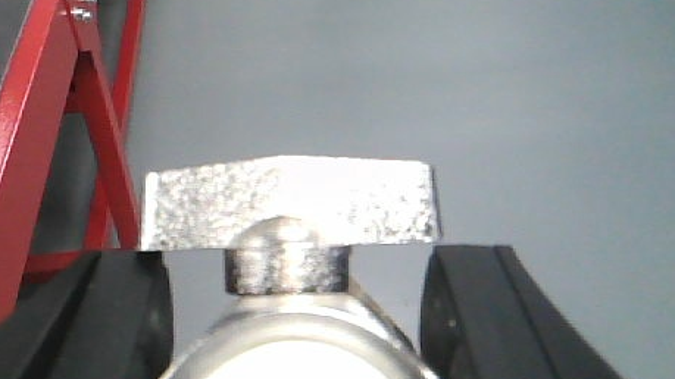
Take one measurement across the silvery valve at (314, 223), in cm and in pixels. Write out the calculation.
Real size ~ 4.4 cm
Opposite edges: (142, 229), (436, 219)
Size in pixels = sqrt((436 - 142)**2 + (229 - 219)**2) = 294 px
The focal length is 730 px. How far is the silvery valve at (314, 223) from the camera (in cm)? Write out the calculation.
Distance from the camera = focal length * real size / size in pixels = 730 * 4.4 / 294 = 10.9 cm
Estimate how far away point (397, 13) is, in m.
2.229
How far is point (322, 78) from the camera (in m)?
1.999
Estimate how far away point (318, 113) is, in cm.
188.0
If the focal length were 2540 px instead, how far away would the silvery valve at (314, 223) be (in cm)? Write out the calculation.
Distance from the camera = focal length * real size / size in pixels = 2540 * 4.4 / 294 = 38.0 cm
